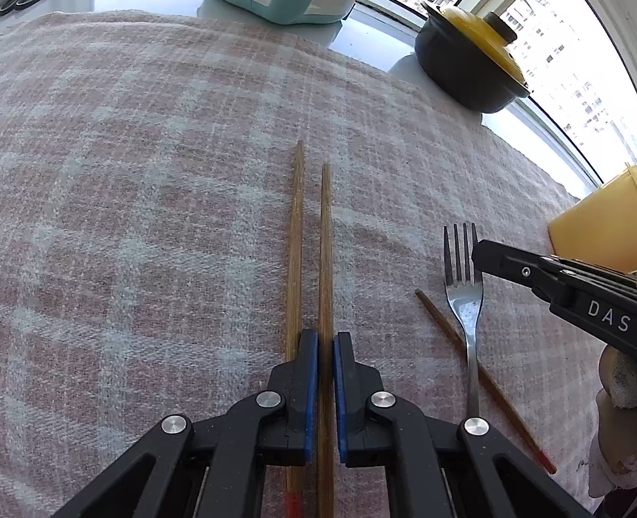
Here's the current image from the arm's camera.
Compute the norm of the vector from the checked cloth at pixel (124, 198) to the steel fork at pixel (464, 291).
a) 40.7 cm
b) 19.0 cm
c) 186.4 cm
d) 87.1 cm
b
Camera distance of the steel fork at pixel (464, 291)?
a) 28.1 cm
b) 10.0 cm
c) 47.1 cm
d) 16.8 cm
d
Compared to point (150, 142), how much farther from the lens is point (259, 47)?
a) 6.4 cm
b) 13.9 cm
a
